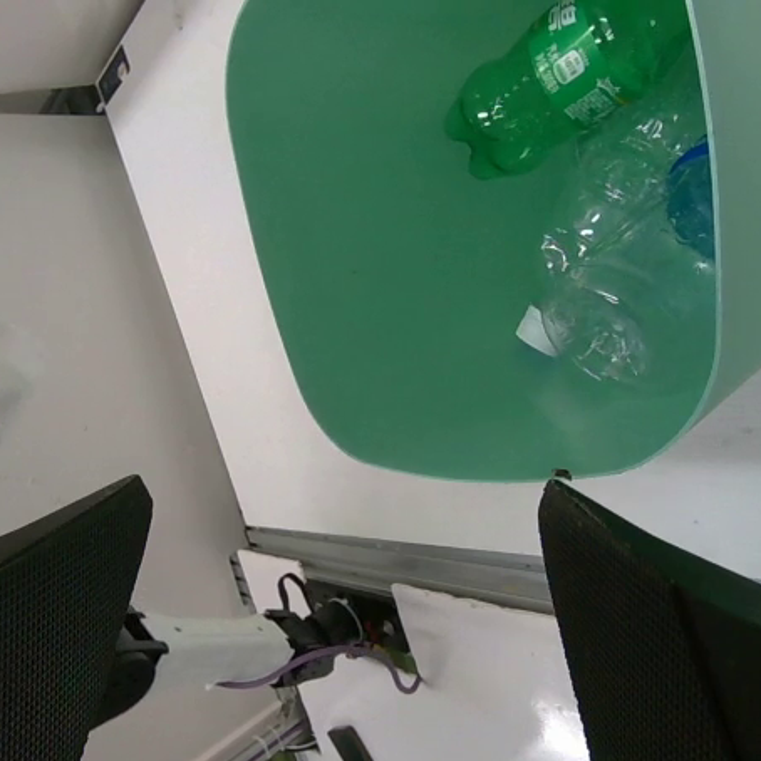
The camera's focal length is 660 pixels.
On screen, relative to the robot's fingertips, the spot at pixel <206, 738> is lower.
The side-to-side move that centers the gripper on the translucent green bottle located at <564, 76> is 96 millimetres to the right.
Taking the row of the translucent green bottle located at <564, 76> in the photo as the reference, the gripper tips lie below it.
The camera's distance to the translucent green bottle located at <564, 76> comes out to 307 millimetres.
